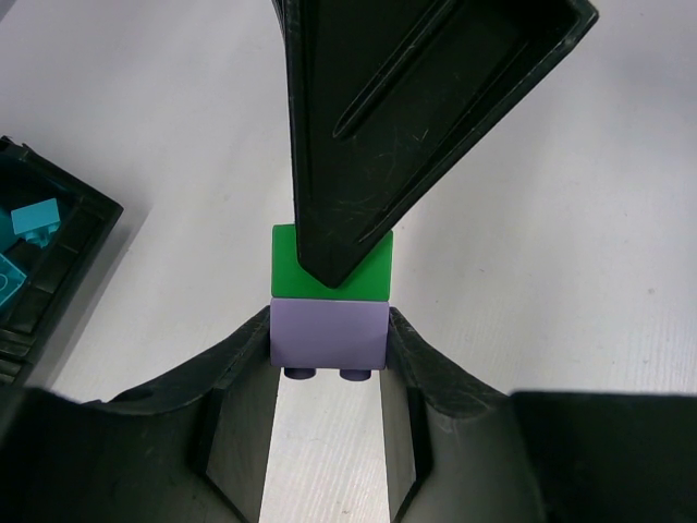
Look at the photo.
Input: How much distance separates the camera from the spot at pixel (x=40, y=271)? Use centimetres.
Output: 27.4cm or so.
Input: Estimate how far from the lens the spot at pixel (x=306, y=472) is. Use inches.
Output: Roughly 11.2in.
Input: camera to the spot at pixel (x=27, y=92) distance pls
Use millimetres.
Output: Around 365mm.
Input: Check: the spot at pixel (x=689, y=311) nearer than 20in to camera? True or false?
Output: True
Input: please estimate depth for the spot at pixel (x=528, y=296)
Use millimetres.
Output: The depth is 320mm.
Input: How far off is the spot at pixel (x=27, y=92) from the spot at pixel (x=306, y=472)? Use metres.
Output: Best guess: 0.391m.
